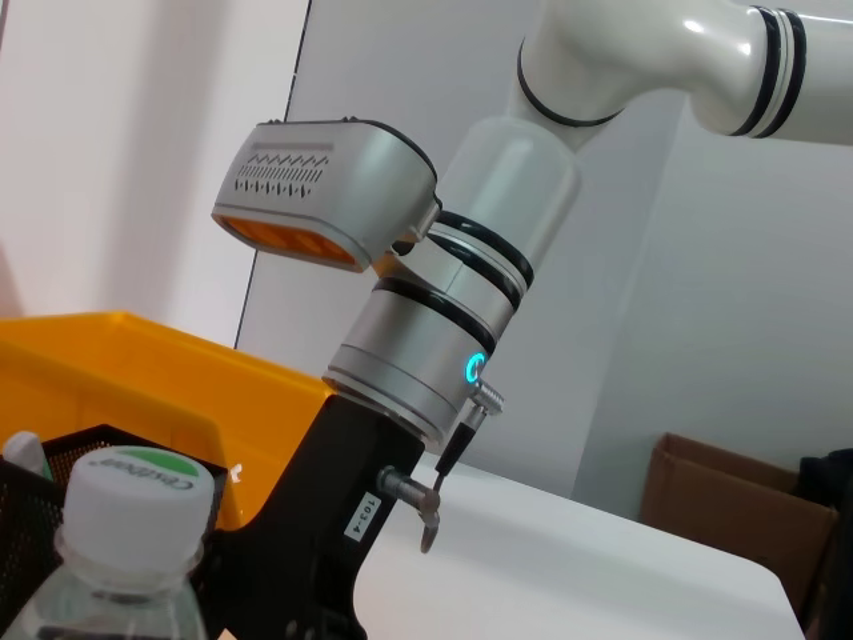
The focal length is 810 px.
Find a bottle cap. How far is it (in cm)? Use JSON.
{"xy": [137, 500], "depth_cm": 18.0}
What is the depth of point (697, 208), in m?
2.61
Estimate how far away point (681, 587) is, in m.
0.68
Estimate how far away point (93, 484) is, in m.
0.18
